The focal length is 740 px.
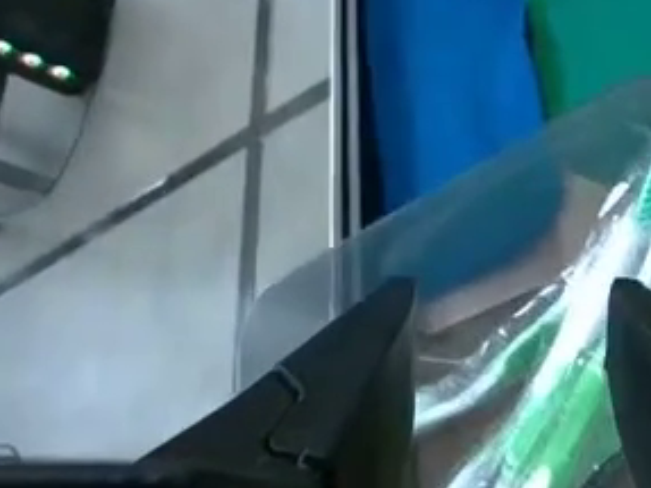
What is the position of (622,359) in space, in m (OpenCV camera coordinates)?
(0.039, 0.015, 0.092)

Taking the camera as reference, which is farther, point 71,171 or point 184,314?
point 71,171

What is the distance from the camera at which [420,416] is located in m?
0.30

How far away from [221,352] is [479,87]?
5.904ft

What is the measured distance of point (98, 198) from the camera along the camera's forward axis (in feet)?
9.97

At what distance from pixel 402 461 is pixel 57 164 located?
11.881ft

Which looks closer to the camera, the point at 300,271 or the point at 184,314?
the point at 300,271

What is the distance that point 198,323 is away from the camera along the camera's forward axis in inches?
86.64

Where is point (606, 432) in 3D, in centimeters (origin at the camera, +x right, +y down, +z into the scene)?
(8.4, 5.7, 21.2)

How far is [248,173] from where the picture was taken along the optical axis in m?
2.23

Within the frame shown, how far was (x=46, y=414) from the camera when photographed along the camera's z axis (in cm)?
280.0

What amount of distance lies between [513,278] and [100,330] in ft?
8.28

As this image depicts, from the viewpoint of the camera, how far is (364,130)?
393 mm

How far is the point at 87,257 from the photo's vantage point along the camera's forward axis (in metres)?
2.94

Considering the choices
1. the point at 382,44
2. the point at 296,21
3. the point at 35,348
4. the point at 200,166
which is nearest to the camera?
the point at 382,44

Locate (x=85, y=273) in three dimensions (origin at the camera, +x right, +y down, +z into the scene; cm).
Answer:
(-86.4, 10.1, 291.9)

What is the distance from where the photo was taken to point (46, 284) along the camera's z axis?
3162 mm

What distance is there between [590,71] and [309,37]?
77.68 inches

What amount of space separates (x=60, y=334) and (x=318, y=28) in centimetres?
153.3

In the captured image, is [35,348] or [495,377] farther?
[35,348]

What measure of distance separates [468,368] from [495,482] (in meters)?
0.04

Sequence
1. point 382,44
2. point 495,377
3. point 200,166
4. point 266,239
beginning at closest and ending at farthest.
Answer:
point 495,377 < point 382,44 < point 266,239 < point 200,166

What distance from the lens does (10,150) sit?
363.2cm
